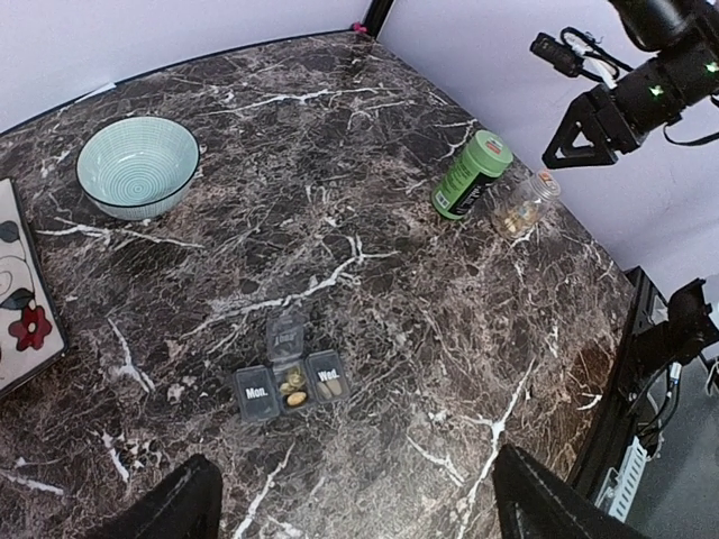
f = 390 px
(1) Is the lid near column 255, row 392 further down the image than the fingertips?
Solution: no
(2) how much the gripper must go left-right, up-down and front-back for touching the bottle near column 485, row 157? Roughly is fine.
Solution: 136 mm right, 44 mm up, 325 mm forward
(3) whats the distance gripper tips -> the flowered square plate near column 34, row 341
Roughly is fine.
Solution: 279 mm
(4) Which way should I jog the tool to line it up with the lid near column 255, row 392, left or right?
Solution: left
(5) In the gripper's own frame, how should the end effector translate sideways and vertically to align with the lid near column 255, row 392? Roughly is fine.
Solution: 71 mm left, 99 mm down
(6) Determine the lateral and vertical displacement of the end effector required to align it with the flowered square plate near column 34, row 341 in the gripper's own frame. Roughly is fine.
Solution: 247 mm left, 54 mm down
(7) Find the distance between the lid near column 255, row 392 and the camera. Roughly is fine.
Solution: 263 mm
